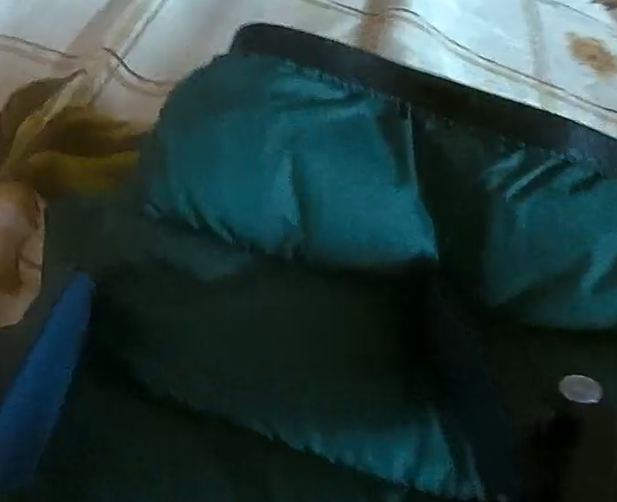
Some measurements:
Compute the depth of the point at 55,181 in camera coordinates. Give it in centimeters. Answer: 18.8 cm.
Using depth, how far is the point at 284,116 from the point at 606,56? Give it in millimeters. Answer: 292 mm.
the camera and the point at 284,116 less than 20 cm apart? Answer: Yes.
